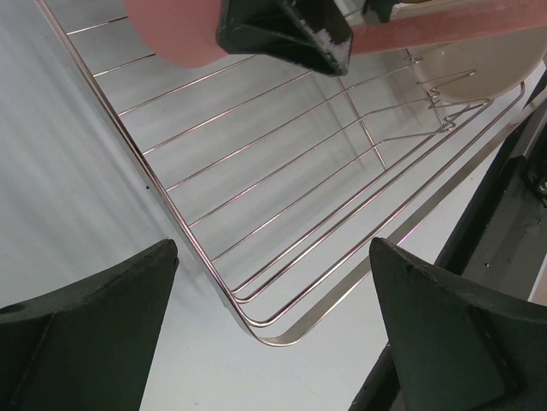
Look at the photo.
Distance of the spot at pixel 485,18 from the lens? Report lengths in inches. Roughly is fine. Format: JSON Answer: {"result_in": 6}
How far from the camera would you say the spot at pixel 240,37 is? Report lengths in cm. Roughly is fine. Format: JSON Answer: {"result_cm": 18}
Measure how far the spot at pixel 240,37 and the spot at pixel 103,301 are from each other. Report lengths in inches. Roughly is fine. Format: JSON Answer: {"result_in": 6}
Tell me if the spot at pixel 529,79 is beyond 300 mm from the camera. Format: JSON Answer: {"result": true}
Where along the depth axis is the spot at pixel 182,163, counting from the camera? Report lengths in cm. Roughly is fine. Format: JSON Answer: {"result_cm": 26}
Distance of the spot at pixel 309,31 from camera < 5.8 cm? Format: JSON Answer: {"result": false}
